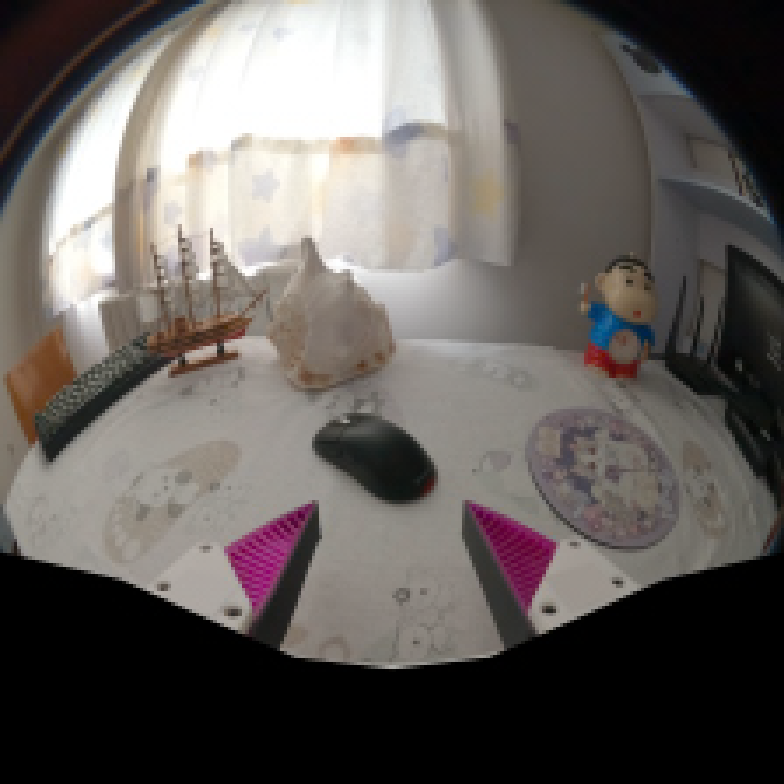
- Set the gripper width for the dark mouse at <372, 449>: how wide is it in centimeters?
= 5.6
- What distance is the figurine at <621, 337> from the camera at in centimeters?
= 40.7
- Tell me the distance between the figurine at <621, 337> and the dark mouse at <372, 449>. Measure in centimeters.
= 45.4
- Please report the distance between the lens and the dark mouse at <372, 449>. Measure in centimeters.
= 26.4
